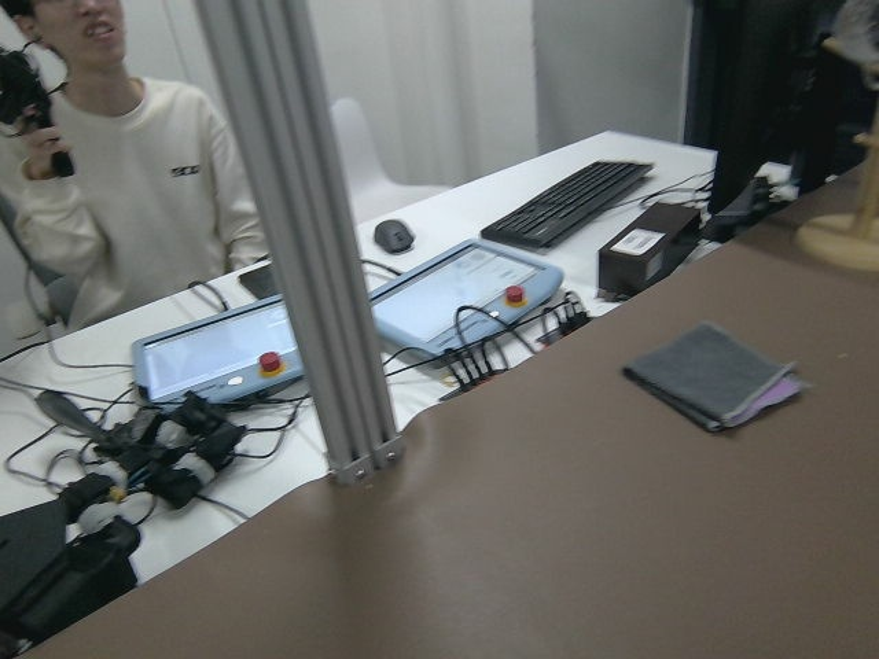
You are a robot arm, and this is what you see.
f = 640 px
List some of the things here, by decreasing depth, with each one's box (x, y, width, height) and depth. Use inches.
1. black keyboard: [481, 161, 171, 87]; 47.4 in
2. black computer mouse: [374, 218, 41, 36]; 46.8 in
3. black box: [597, 203, 103, 96]; 38.9 in
4. wooden stand: [795, 106, 84, 166]; 32.4 in
5. black monitor: [687, 0, 155, 240]; 32.1 in
6. gray folded cloth: [624, 321, 177, 110]; 24.5 in
7. silver aluminum post: [196, 0, 205, 483]; 15.5 in

